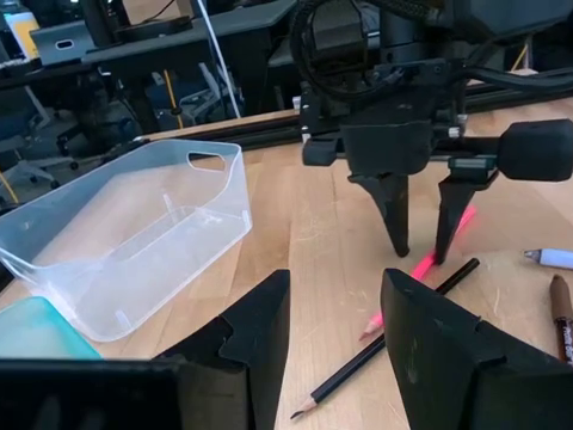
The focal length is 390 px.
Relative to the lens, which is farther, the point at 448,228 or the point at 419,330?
the point at 448,228

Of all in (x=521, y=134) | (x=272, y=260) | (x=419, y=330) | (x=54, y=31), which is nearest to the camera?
(x=419, y=330)

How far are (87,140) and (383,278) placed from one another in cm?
397.3

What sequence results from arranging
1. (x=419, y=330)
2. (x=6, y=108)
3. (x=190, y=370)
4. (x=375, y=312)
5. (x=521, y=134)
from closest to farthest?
(x=190, y=370), (x=419, y=330), (x=521, y=134), (x=375, y=312), (x=6, y=108)

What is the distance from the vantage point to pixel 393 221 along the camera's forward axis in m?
0.30

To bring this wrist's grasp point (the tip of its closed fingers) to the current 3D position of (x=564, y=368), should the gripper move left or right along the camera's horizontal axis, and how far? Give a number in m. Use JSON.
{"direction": "right", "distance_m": 0.026}

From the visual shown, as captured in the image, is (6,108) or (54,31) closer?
(54,31)

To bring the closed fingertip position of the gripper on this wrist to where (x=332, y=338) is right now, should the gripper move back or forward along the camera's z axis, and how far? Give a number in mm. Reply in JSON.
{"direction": "forward", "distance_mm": 147}

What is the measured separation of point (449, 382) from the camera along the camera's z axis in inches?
2.56

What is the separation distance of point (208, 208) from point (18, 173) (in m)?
3.67

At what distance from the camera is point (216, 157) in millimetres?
426

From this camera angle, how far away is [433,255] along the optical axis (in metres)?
0.30

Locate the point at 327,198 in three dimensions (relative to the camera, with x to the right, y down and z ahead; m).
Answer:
(0.045, -0.017, 0.417)

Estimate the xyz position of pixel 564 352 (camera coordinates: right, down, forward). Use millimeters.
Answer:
(153, 76, 204)

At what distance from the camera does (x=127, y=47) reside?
916 mm

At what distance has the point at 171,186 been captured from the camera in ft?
1.52

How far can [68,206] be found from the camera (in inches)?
14.92

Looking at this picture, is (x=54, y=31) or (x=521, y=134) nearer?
(x=521, y=134)

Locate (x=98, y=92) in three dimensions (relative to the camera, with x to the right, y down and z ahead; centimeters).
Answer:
(-163.0, -106.3, 342.5)

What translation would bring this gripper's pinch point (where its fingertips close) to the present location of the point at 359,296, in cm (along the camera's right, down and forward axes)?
(4.0, 4.0, 17.5)

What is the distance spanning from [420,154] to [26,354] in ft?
0.90

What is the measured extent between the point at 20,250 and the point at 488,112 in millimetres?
573

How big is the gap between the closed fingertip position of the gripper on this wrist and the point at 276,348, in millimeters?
36

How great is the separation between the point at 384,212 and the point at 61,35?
172.1 cm

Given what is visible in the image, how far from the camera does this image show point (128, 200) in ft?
1.48

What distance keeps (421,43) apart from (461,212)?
11.4 cm

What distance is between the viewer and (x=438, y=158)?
26.3 cm
